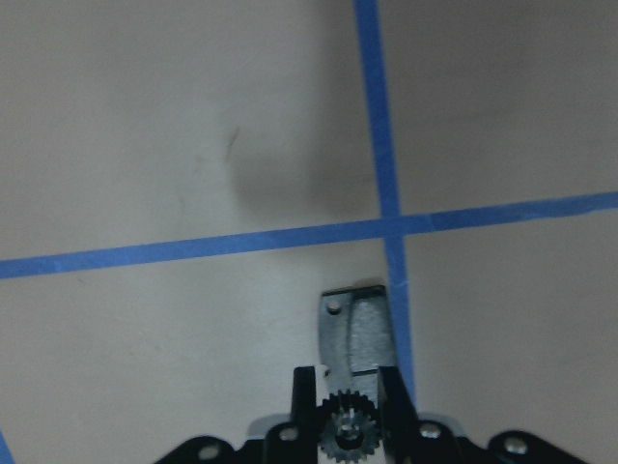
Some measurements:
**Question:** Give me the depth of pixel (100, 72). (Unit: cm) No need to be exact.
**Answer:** Seen from the camera, pixel (100, 72) lies at a depth of 18 cm.

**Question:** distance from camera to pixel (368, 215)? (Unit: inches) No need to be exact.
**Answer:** Pixel (368, 215) appears at a camera distance of 8 in.

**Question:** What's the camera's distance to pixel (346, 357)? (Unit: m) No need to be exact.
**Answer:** The range from the camera to pixel (346, 357) is 0.21 m.

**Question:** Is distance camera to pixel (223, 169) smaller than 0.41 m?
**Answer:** Yep.

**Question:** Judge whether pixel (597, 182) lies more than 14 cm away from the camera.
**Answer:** Yep.

